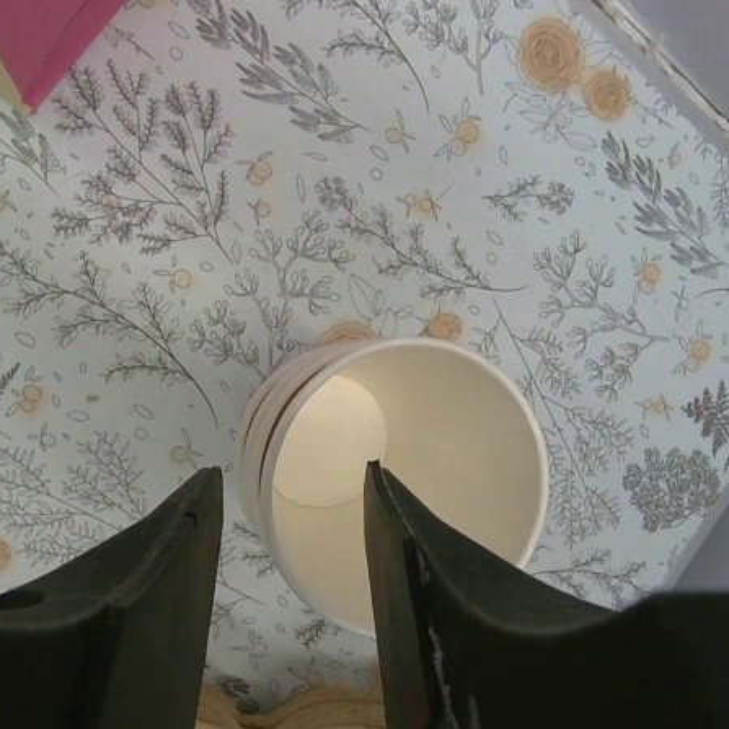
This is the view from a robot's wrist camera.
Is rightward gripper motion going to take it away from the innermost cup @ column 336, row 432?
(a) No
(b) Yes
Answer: (a)
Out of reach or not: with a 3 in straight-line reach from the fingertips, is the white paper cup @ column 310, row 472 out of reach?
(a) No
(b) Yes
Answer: (b)
